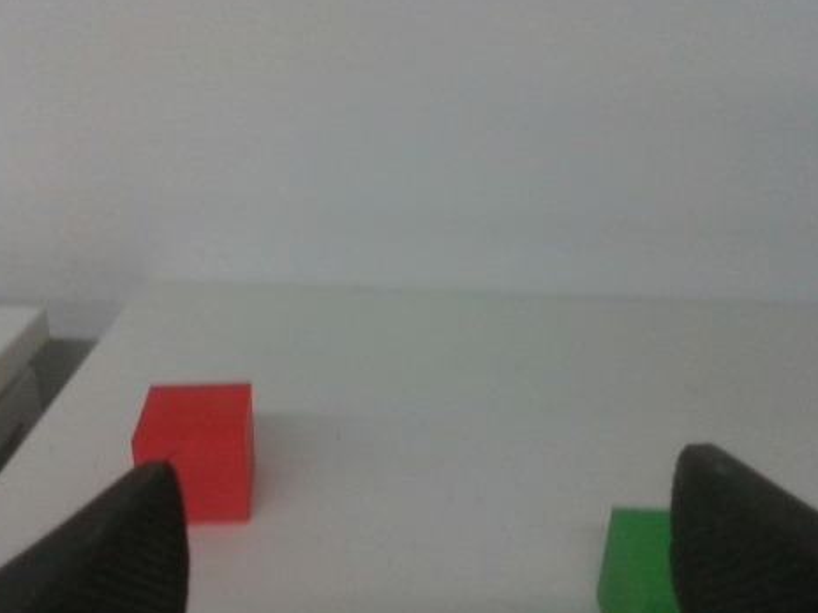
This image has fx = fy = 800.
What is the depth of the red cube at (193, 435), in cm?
39.4
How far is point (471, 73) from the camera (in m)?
0.583
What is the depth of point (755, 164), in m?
0.611
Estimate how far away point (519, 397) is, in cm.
51.3
